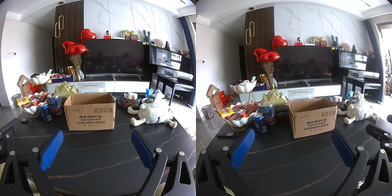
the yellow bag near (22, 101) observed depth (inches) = 21.1
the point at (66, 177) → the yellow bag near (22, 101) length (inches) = 24.1
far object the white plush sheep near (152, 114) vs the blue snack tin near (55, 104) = blue snack tin
